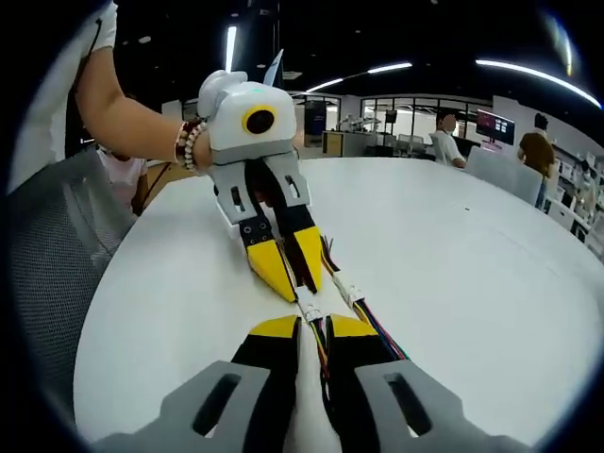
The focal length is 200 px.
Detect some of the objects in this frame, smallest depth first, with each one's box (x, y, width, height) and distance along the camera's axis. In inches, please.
- beaded bracelet: [175, 119, 27, 52]; 7.0 in
- beaded bracelet: [185, 124, 19, 50]; 7.5 in
- computer monitor: [453, 136, 27, 23]; 127.9 in
- computer monitor: [385, 109, 12, 15]; 152.9 in
- gray mesh chair: [410, 136, 15, 16]; 167.4 in
- gray mesh chair: [394, 134, 17, 23]; 175.8 in

